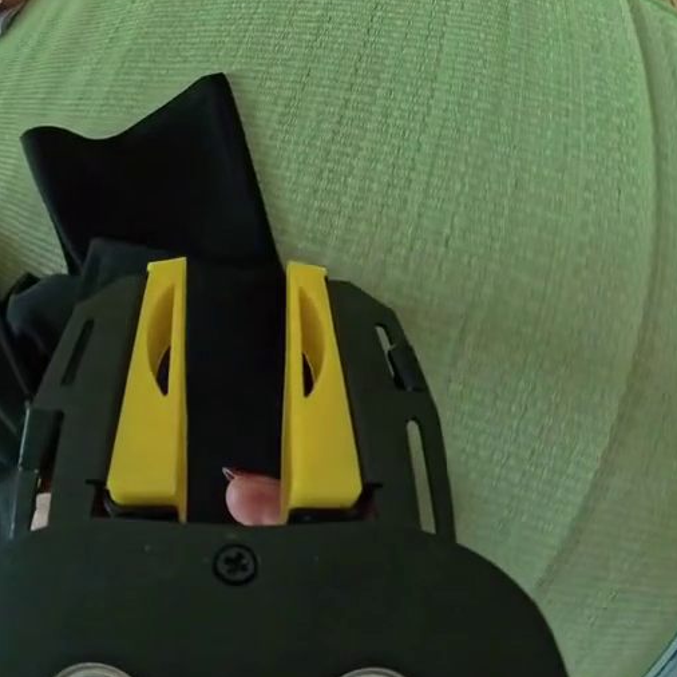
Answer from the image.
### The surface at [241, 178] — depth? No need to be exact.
I'd estimate 27 centimetres.

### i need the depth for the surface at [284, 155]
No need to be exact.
About 27 centimetres.

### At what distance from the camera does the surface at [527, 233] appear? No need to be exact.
The camera is 25 centimetres from the surface at [527, 233].

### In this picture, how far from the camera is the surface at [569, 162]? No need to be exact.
24 centimetres or so.

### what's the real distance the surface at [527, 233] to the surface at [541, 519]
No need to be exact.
I'd say 20 centimetres.

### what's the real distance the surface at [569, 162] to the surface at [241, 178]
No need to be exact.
About 26 centimetres.

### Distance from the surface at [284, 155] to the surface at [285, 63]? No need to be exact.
Close to 10 centimetres.

